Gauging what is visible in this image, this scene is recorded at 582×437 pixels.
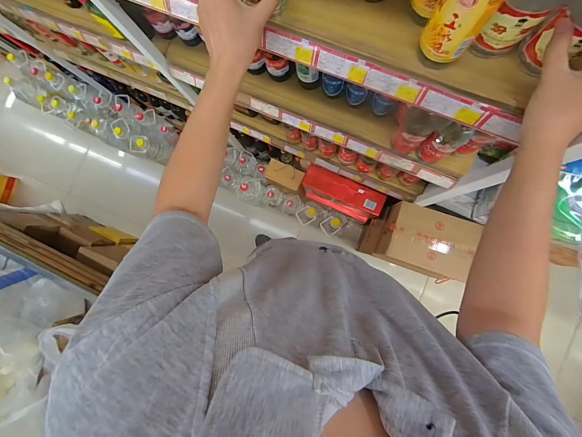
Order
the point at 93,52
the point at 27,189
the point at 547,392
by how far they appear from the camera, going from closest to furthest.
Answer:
the point at 547,392 < the point at 93,52 < the point at 27,189

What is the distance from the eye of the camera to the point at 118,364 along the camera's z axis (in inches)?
6.55

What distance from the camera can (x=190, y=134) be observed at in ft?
1.31

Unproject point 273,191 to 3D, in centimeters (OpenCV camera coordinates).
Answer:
(-10.3, -15.7, 153.6)

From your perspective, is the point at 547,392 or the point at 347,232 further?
the point at 347,232

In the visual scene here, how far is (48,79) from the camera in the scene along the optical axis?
1585 millimetres

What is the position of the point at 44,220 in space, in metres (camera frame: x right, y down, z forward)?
(-1.346, 0.010, 1.445)

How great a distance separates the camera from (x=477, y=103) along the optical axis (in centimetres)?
38.1

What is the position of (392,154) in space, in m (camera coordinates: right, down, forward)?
(0.263, -0.167, 0.690)

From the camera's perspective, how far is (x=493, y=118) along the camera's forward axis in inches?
15.31

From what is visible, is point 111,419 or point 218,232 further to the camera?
point 218,232

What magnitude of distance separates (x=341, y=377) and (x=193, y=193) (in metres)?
0.31

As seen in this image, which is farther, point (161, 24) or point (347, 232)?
point (347, 232)

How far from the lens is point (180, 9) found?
0.47 meters

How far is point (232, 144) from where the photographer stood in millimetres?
1447

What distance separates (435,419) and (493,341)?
19.9 centimetres

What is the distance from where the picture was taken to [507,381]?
278 millimetres

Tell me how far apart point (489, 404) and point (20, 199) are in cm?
279.5

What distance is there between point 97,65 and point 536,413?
1.66 metres

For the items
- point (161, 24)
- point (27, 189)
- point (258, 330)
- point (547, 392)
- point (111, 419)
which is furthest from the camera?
point (27, 189)

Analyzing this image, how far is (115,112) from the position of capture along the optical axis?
1.63 metres

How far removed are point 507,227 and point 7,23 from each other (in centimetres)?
194.2

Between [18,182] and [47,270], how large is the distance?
5.002 ft
